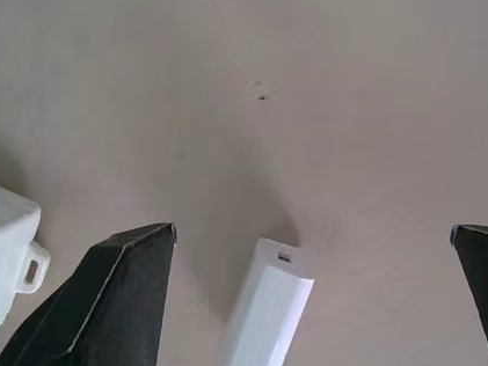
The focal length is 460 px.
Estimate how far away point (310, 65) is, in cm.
19.0
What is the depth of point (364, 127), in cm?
19.4
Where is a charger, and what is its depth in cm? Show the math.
Position in the image: (266, 314)
Edge pixels: (234, 306), (296, 329)
Apparent span = √((296 − 234)² + (329 − 306)²) = 66 px
True span ≈ 2.4 cm
Depth = focal length × true span ÷ apparent span = 460 × 2.4 ÷ 66 = 16.7 cm
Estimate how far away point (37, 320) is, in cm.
6.3
